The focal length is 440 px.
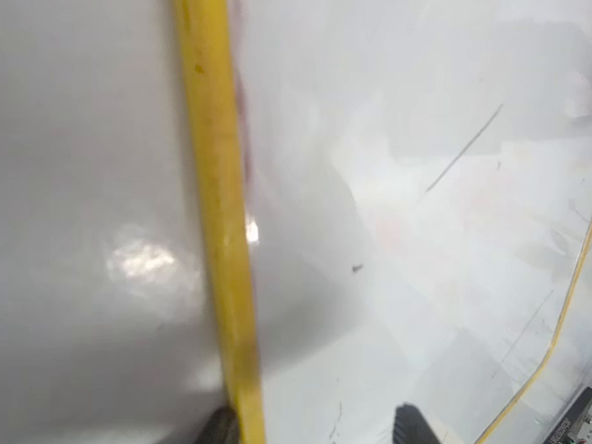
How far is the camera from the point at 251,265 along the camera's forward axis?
0.081 m

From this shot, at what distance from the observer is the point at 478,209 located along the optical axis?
131 mm

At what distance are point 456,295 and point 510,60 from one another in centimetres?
7.5

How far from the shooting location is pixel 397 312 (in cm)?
12.6

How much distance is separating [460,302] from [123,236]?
12.4 centimetres

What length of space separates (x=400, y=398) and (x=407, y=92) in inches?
4.21

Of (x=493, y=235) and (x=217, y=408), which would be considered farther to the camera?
(x=493, y=235)

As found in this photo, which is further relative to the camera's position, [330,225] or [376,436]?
[376,436]

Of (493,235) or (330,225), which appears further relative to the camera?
(493,235)

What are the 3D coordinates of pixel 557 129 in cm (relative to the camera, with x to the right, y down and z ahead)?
(9.3, -3.1, 15.0)

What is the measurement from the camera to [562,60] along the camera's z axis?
12.6cm

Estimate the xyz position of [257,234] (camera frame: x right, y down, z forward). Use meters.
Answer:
(-0.006, 0.002, 0.079)

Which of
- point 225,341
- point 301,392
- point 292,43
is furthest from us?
point 301,392

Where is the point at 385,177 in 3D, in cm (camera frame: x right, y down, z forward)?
(2.0, -0.9, 9.4)

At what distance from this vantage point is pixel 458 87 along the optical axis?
9.6cm

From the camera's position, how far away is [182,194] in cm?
6.6

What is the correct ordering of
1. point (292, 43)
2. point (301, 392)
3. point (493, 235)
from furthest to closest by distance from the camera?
point (493, 235) > point (301, 392) > point (292, 43)

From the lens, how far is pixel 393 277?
0.380 ft

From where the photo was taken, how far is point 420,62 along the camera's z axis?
0.084 meters

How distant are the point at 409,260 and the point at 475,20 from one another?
57 mm

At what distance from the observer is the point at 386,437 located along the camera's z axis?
0.162 m

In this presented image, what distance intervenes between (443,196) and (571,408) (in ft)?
1.642

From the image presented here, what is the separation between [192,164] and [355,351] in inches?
2.97
